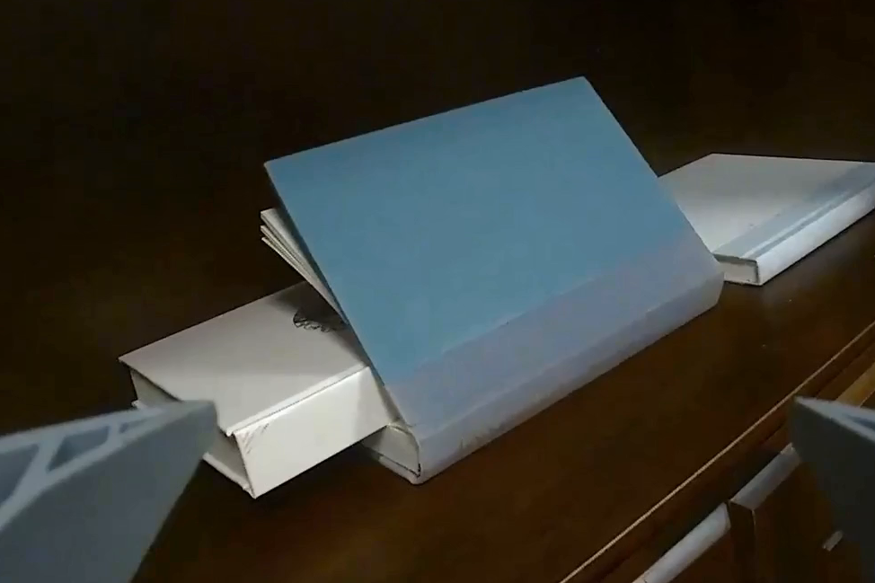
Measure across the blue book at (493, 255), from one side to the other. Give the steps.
True span: about 17.3 cm
Edge pixels: (421, 119), (566, 392)
Apparent span = sqrt((566 - 421)^2 + (392 - 119)^2) = 309 px
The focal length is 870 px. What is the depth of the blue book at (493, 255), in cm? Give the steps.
Depth = focal length * true span / apparent span = 870 * 17.3 / 309 = 48.7 cm
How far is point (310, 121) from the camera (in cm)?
56.1
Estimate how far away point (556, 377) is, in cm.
45.9
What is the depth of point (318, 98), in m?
0.563
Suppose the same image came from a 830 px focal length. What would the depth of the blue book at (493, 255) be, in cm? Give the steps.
Depth = focal length * true span / apparent span = 830 * 17.3 / 309 = 46.5 cm
